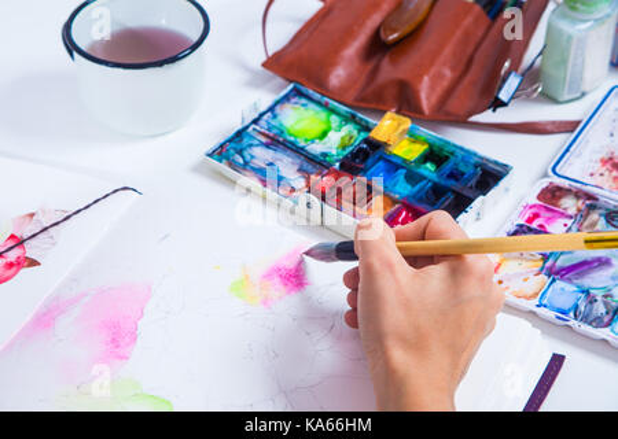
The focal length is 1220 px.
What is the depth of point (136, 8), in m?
0.865
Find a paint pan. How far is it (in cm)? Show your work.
Position in the image: (355, 163)
Endpoints: (214, 147), (503, 188)
Size in the image = √((503 − 214)² + (188 − 147)²) = 292 px
Actual size ≈ 19.7 cm
Depth = focal length × actual size / size in the image = 1220 × 19.7 / 292 = 82.3 cm
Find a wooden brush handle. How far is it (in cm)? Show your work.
Position in the image: (496, 244)
Endpoints: (398, 248), (589, 235)
Size in the image = √((589 − 398)² + (248 − 235)²) = 191 px
Actual size ≈ 10.2 cm
Depth = focal length × actual size / size in the image = 1220 × 10.2 / 191 = 65.2 cm
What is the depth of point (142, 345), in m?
0.706
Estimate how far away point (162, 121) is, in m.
0.846
